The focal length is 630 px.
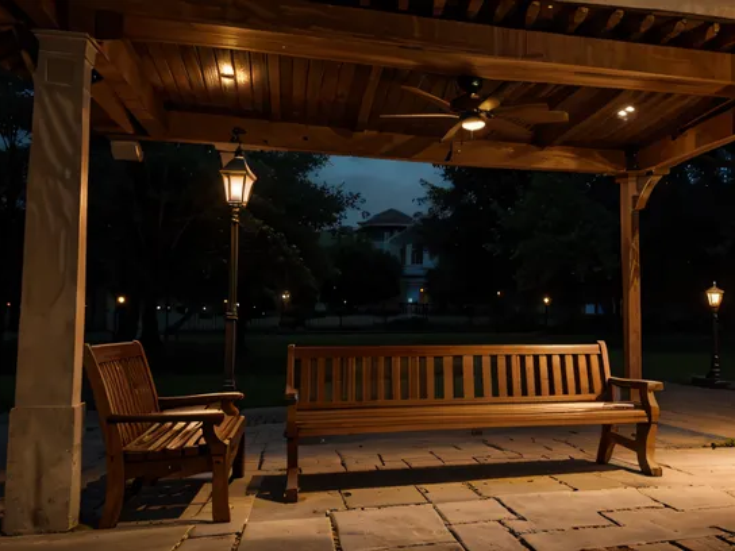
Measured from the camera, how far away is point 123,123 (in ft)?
22.4

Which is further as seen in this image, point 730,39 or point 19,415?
point 730,39

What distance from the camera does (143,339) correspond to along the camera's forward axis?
2003cm

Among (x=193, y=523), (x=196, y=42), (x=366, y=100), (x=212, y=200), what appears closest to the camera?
(x=193, y=523)

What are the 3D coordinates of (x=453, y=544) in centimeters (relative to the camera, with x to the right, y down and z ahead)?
(46, 144, 334)

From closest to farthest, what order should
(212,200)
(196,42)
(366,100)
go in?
1. (196,42)
2. (366,100)
3. (212,200)

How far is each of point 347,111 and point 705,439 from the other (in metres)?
5.21

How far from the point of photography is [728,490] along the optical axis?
13.8ft

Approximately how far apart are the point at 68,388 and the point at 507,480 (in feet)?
10.3

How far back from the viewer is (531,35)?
4.96m

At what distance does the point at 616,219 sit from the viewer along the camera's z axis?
25.6 metres

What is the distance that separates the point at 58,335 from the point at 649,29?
16.4 ft

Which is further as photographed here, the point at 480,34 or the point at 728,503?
the point at 480,34

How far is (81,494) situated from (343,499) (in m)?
1.98

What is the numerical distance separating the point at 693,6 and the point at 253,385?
11021mm

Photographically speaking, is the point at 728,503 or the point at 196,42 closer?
the point at 728,503

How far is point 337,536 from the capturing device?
3.53 metres

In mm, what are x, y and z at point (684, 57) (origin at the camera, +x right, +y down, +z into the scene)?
(2747, -1893, 5286)

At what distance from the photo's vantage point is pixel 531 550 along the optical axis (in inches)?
128

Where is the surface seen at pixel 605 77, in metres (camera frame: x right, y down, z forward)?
(2.06, -1.71, 5.32)

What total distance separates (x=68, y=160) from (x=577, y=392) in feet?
14.2

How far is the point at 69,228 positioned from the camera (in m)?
4.29

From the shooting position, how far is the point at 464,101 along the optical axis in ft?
19.0
